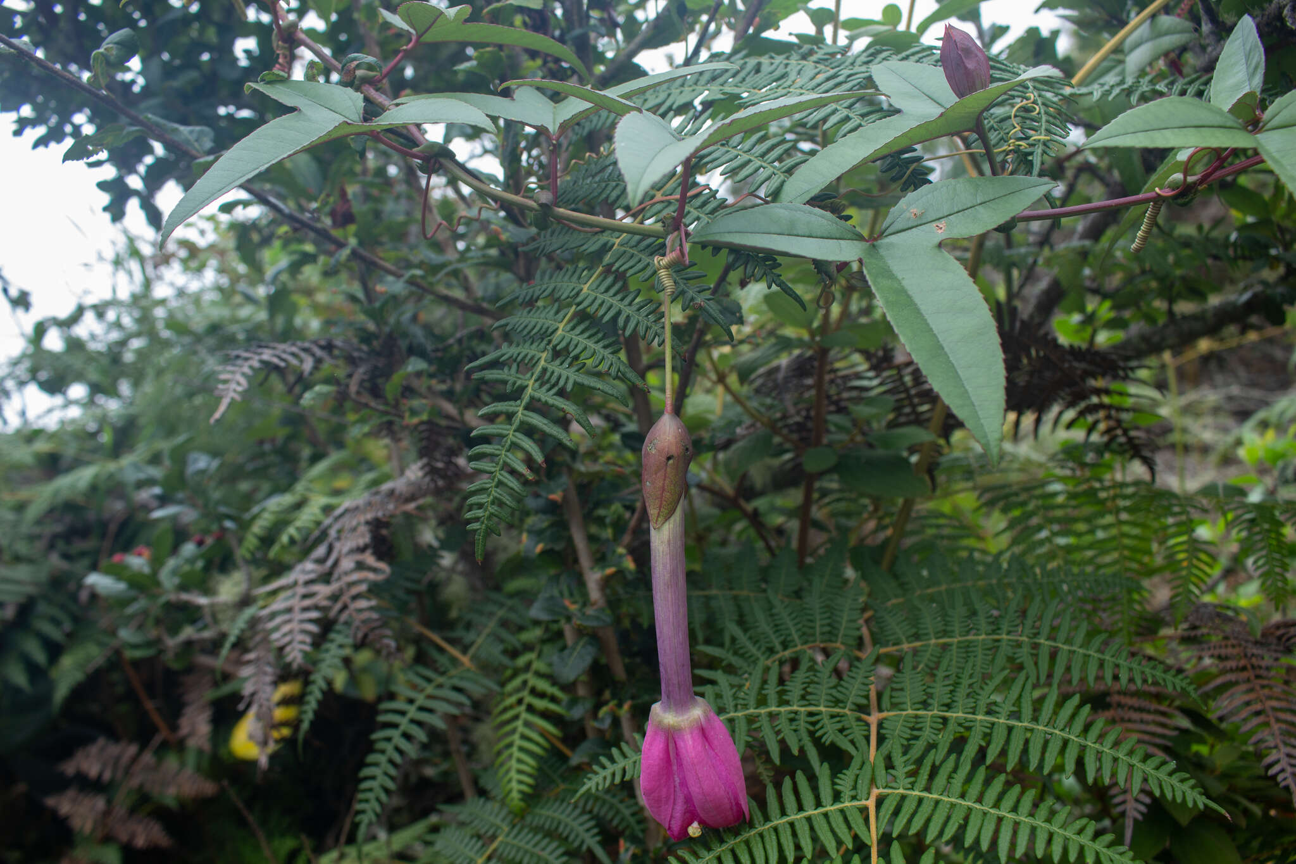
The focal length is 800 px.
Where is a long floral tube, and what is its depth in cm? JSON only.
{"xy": [682, 716], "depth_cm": 26.9}
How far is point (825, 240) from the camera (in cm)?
25.1
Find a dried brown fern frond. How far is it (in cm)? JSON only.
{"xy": [345, 569], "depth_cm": 41.9}
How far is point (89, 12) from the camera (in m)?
0.46
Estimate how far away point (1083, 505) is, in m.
0.46
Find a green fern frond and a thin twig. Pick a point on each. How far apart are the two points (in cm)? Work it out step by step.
Green fern frond: pixel (1020, 730), depth ≈ 28.9 cm
Thin twig: pixel (591, 576), depth ≈ 37.4 cm
Offset across the image ≈ 16.5 cm
Depth offset = 37.4 - 28.9 = 8.5 cm
Total distance = √(offset across the image² + depth offset²) = √(16.5² + 8.5²) = 18.6 cm
